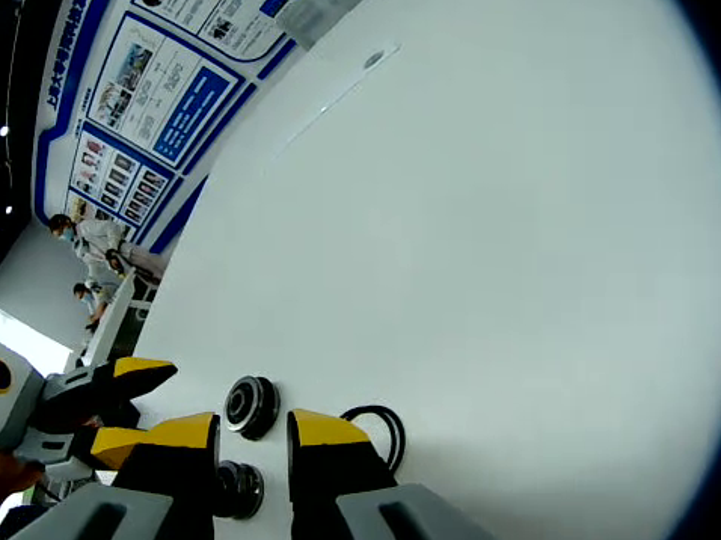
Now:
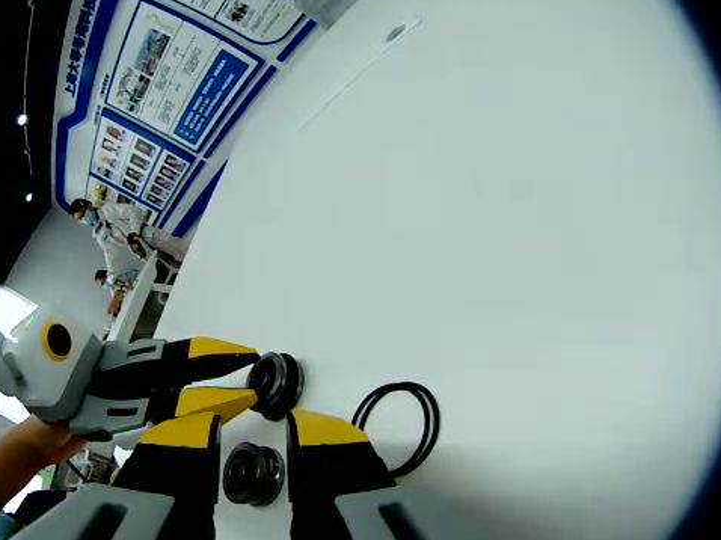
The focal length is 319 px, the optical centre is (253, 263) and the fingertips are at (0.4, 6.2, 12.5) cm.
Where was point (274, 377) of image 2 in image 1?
[252, 400]
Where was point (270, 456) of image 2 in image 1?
[250, 473]
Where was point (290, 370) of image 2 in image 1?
[266, 393]
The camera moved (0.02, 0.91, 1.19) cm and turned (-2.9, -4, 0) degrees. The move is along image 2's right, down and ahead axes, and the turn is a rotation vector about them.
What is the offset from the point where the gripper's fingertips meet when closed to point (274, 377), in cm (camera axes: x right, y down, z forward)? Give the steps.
Same point in image 1: (252, 400)
Lens distortion: small
Corrected for the turn = (252, 400) rotated by (2.9, 4, 0) degrees = (274, 382)
Disparity in y = 382 − 377 = 5 px, too small to triangulate
Estimated depth ≈ 18.7 cm
Right of the camera ≈ 1.3 cm
Down from the camera ≈ 7.0 cm
Offset = (right, down, depth) − fingertips = (1.3, 7.0, 18.7) − (0.4, 6.2, 12.5) = (0.9, 0.8, 6.2) cm
Would closing now pinch that exact spot? no
